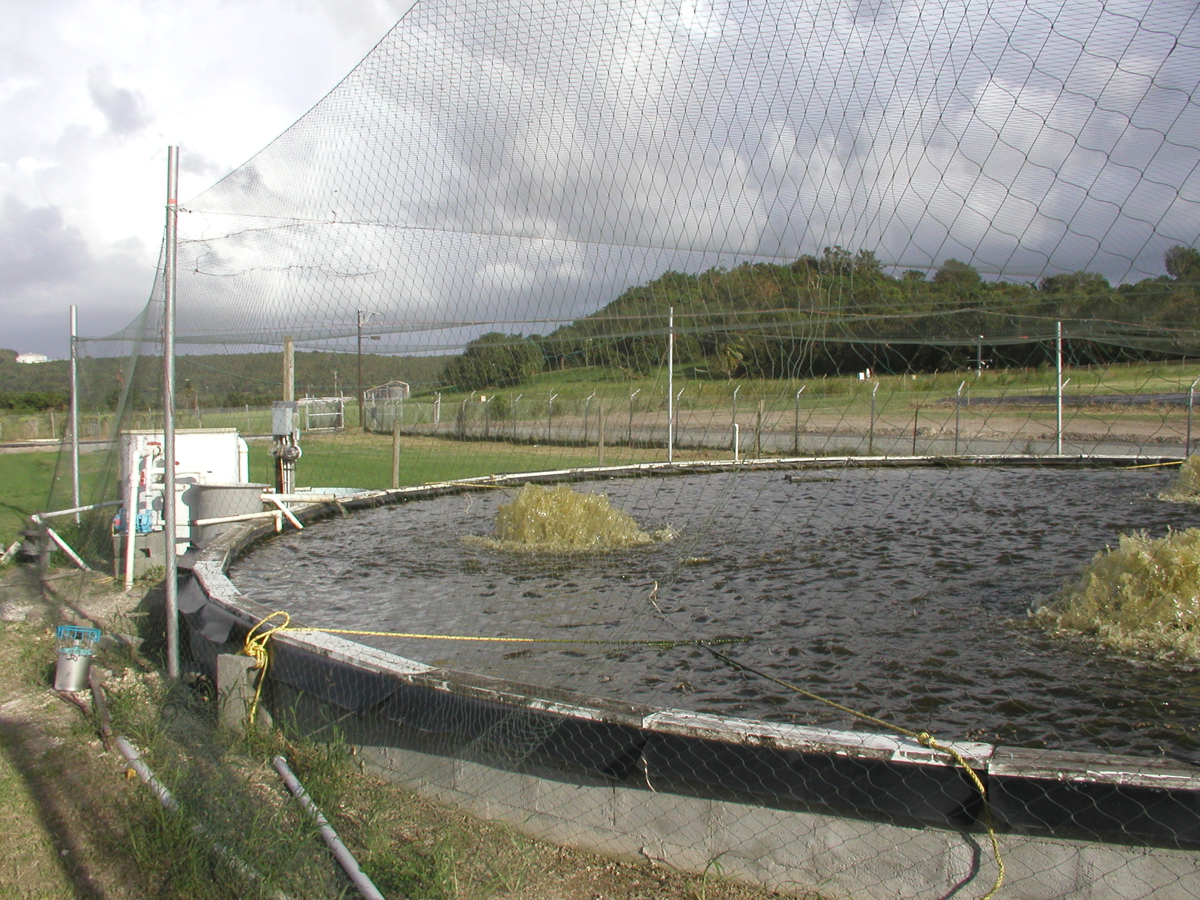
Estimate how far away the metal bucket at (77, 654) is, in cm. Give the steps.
Opposite edges: (77, 625), (77, 691)
Physical span ≈ 31.2 cm
Span in the image = 691 − 625 = 66 px
Focal length ≈ 830 px
Distance = focal length × physical span ÷ span in the image = 830 × 31.2 ÷ 66 = 392.4 cm
